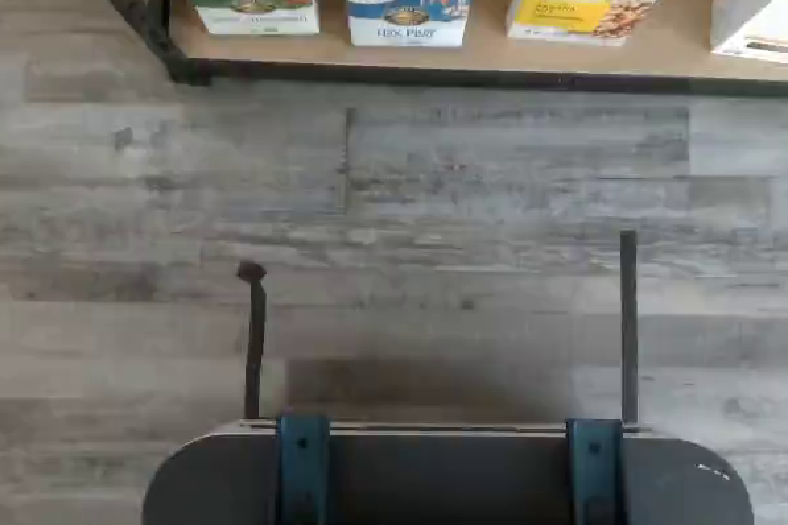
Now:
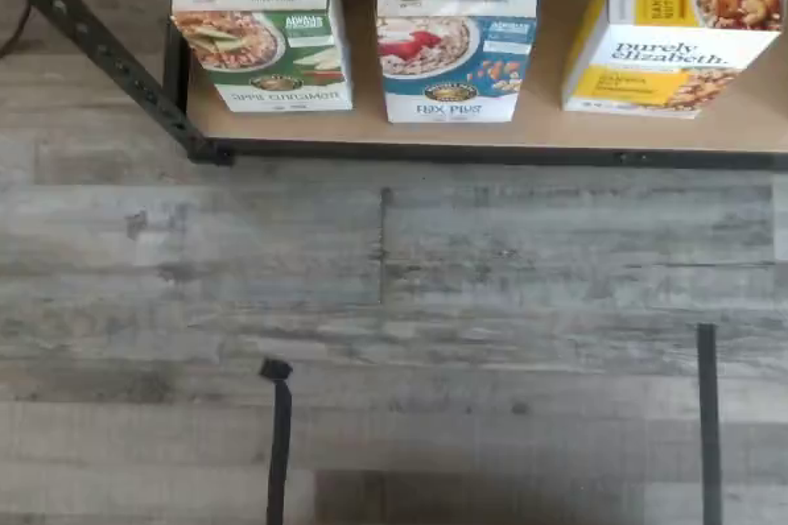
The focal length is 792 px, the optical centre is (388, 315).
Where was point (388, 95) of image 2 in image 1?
[351, 19]
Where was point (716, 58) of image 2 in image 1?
out of view
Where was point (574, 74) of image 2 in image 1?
[515, 2]
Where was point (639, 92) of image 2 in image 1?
[570, 20]
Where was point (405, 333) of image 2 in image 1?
[367, 239]
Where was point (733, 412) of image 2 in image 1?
[649, 306]
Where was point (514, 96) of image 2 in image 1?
[462, 22]
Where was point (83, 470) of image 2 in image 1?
[79, 360]
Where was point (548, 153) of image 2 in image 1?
[493, 76]
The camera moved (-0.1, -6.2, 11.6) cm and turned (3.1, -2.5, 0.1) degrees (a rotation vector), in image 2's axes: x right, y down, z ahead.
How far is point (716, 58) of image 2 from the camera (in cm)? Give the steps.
Match in image 1: out of view, so can't triangulate
Estimated depth ≈ 65.4 cm
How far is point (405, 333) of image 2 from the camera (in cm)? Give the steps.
Match in image 1: (367, 239)
Lens distortion: small
With the camera's turn undone = (367, 239) rotated by (-3.1, 2.5, -0.1) degrees = (401, 282)
Shift in y = 282 − 333 = -51 px
Pixels from centre = 282 − 315 = -33 px
Depth = (focal length × move down − pixels from centre × move ahead) ÷ shift = (792 × (-6.2) − (-33) × 11.6) ÷ (-51) = (-4910.4 − (-382.8)) ÷ (-51) = -4527.6 ÷ (-51) = 88.8 cm
